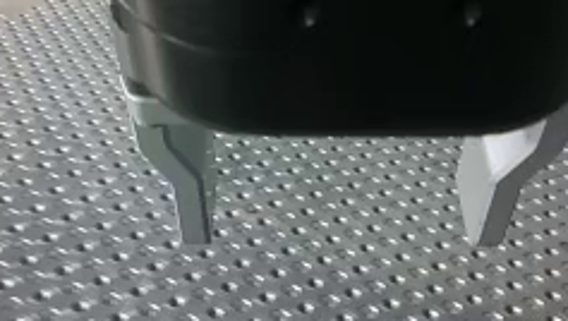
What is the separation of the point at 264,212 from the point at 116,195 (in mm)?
87

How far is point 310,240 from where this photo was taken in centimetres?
40.3

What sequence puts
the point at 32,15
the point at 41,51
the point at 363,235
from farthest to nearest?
the point at 32,15 → the point at 41,51 → the point at 363,235

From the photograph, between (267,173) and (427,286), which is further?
(267,173)

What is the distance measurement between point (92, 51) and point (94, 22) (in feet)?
0.203

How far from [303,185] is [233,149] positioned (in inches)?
2.28

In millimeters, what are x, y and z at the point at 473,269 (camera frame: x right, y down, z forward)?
(103, 60, 395)

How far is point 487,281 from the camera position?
38.8 centimetres

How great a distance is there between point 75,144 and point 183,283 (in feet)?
0.487

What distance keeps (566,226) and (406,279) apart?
0.125 m

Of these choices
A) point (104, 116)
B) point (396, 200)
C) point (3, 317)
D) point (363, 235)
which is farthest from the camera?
point (104, 116)

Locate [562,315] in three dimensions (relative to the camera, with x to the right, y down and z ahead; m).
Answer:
(0.142, 0.079, 0.370)

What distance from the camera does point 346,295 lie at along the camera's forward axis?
1.204 ft

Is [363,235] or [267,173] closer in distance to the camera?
[363,235]

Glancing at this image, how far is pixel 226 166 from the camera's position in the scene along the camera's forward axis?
46.2cm

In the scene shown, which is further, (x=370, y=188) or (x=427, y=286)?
(x=370, y=188)

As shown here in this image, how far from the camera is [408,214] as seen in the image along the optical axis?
434mm

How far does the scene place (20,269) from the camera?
1.187 feet

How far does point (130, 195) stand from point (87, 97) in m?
0.126

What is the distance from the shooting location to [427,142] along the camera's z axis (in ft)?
1.688

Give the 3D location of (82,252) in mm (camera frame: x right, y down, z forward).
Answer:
(-104, 48, 377)

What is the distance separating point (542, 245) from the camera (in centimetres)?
42.1

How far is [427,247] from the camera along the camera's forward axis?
409mm
